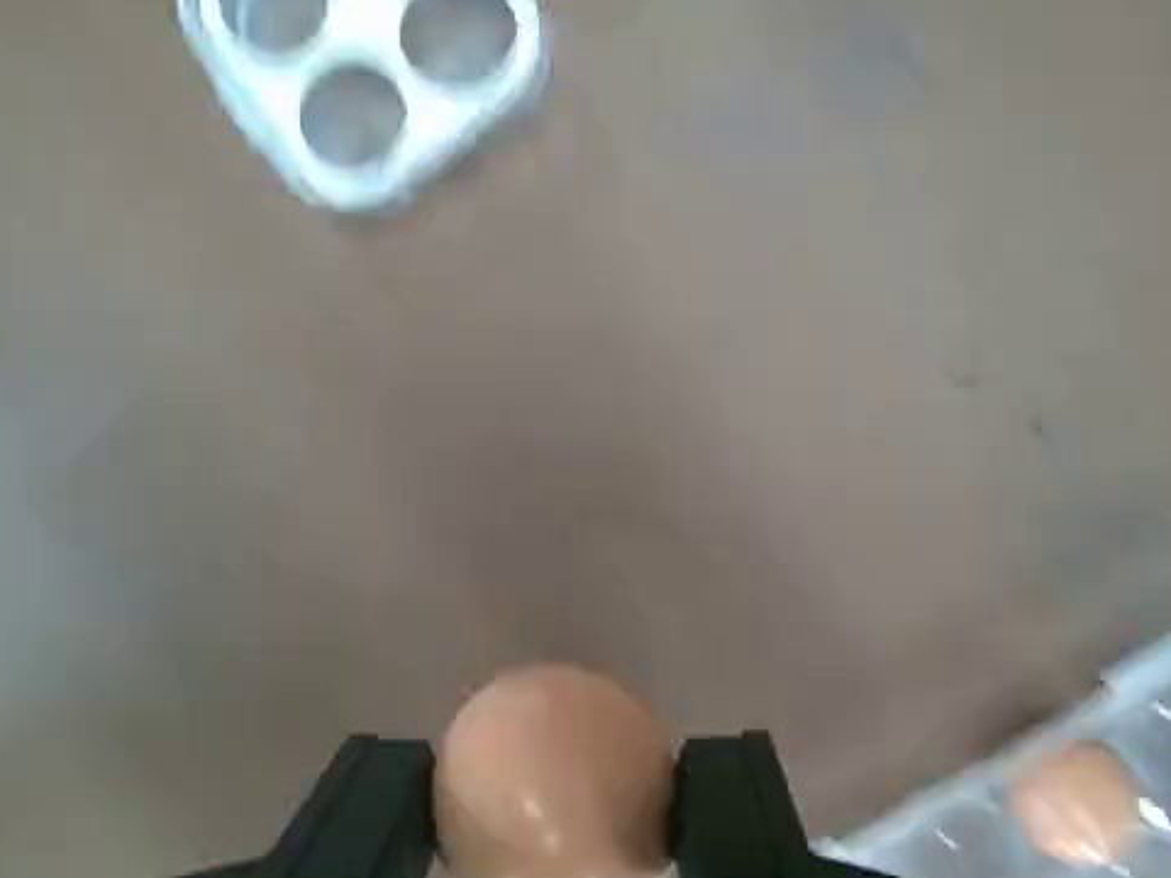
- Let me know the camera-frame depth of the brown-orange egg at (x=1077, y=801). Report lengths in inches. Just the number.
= 12.7
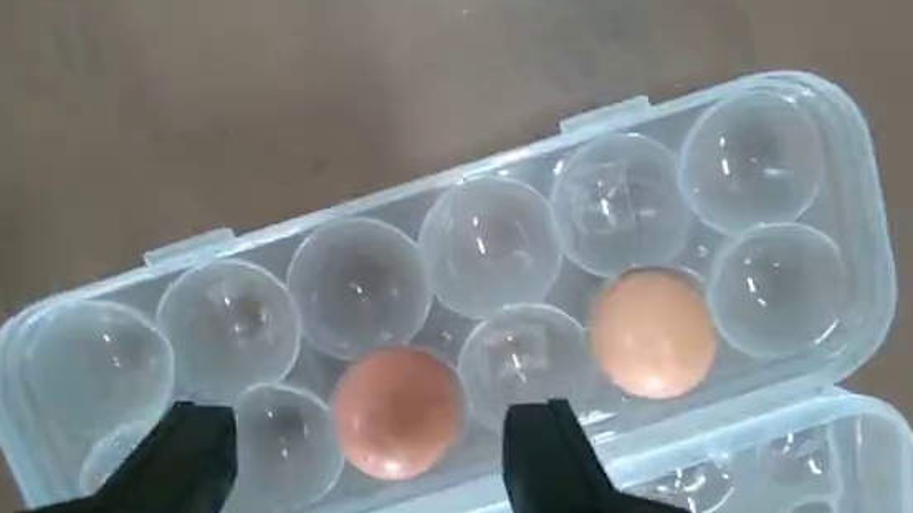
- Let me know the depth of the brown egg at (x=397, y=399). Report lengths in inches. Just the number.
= 8.4
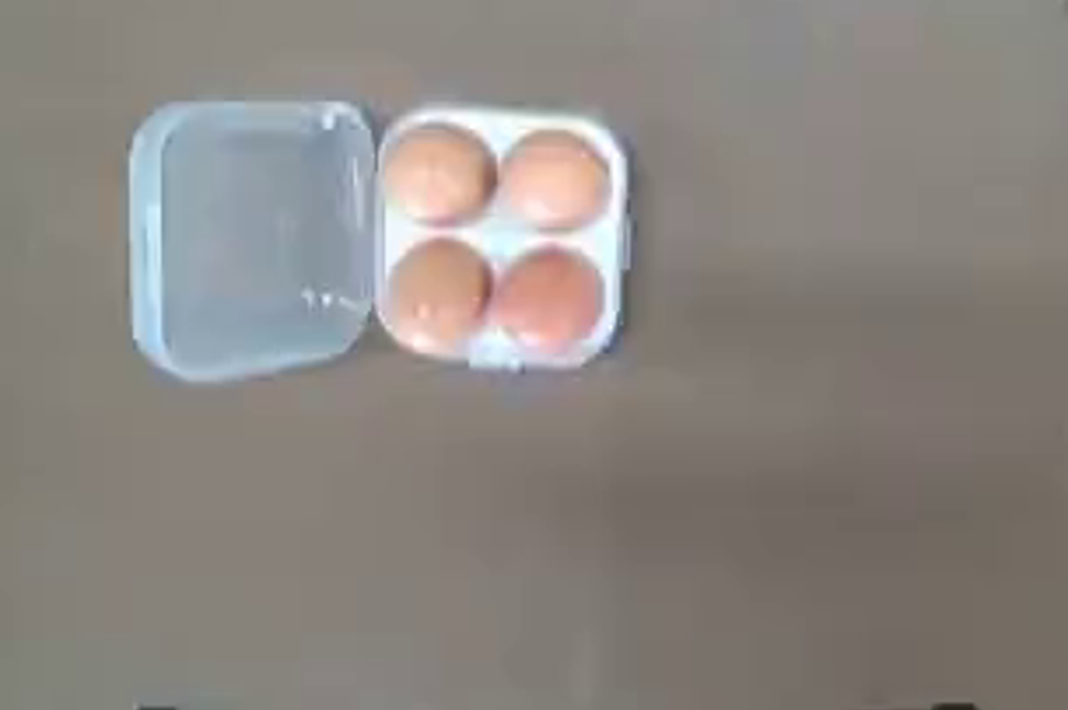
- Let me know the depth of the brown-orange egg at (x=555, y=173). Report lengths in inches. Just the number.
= 21.3
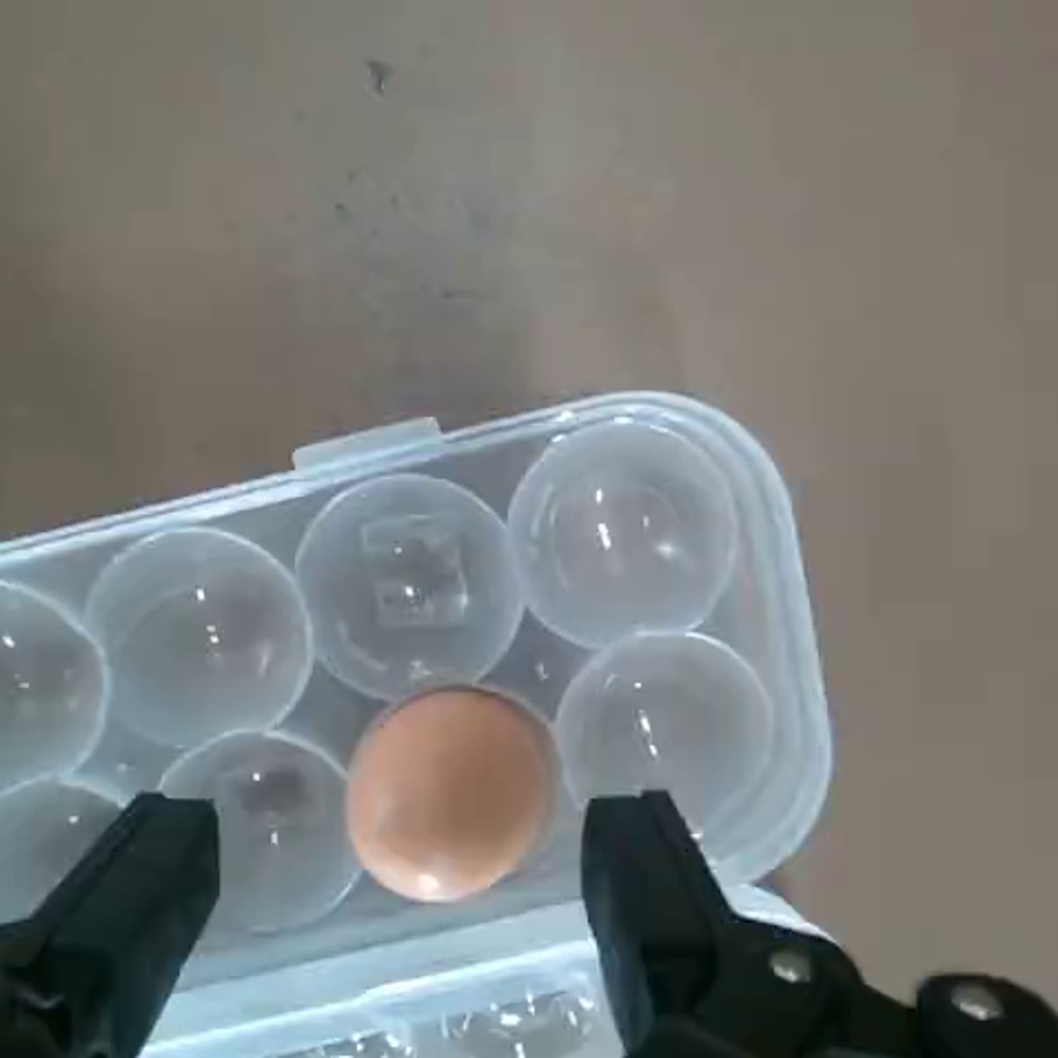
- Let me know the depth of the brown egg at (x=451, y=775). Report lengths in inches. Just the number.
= 6.9
